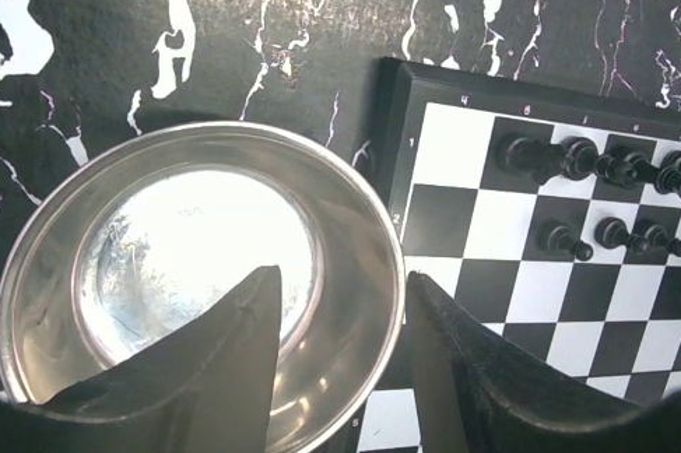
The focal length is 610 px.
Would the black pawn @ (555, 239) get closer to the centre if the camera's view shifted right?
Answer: yes
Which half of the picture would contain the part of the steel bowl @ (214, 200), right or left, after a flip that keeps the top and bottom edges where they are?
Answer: right
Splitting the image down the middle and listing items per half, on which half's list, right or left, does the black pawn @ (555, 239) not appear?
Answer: left
